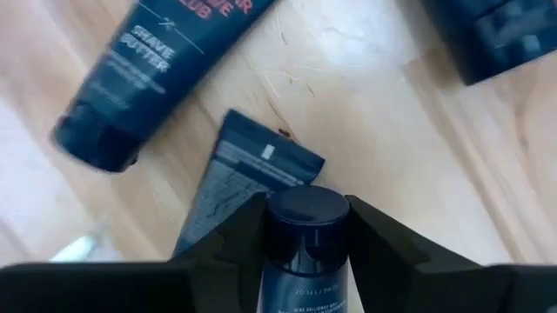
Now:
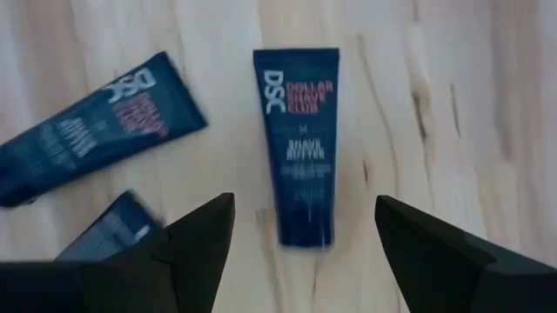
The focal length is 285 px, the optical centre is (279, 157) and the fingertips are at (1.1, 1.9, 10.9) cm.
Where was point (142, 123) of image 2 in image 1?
[216, 1]
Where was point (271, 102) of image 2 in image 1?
out of view
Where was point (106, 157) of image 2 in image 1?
[192, 65]
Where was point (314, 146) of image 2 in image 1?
out of view
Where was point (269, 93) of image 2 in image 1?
out of view
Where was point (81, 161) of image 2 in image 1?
[166, 79]
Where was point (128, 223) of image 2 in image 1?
[246, 147]
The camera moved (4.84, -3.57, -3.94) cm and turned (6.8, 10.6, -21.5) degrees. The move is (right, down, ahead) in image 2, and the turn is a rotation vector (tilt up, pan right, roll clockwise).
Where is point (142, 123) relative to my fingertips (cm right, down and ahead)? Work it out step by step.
Match in image 1: (216, 1)
Lens distortion: small
With the camera's turn undone = (216, 1) rotated by (-6.8, -10.6, 21.5) degrees = (220, 16)
Shift in y = 16 - 123 = -107 px
Pixels from centre = 16 - 157 = -141 px
Depth = (focal length × move down - pixels from centre × move ahead) / shift = (285 × (-3.57) - (-141) × (-3.94)) / (-107) = (-1017.45 - 555.54) / (-107) = -1572.99 / (-107) = 14.7 cm
Right of the camera = (x - centre x) × depth / focal length = (142 - 279) × 14.7 / 285 = -7.1 cm
Down from the camera = (y - centre y) × depth / focal length = (123 - 157) × 14.7 / 285 = -1.8 cm
From the fingertips = (right, down, depth) - fingertips = (-7.1, -1.8, 14.7) - (1.1, 1.9, 10.9) = (-8.2, -3.7, 3.8) cm
If I closed now, would that point be between the fingertips? no
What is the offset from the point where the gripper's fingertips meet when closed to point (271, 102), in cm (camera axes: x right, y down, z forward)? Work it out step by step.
Match in image 1: out of view, so can't triangulate
Depth by eye ≈ 14.6 cm
Right of the camera = (x - centre x) × depth / focal length = (271 - 279) × 14.6 / 285 = -0.4 cm
Down from the camera = (y - centre y) × depth / focal length = (102 - 157) × 14.6 / 285 = -2.8 cm
From the fingertips = (right, down, depth) - fingertips = (-0.4, -2.8, 14.6) - (1.1, 1.9, 10.9) = (-1.5, -4.7, 3.7) cm
If I closed now, would that point be between the fingertips? no
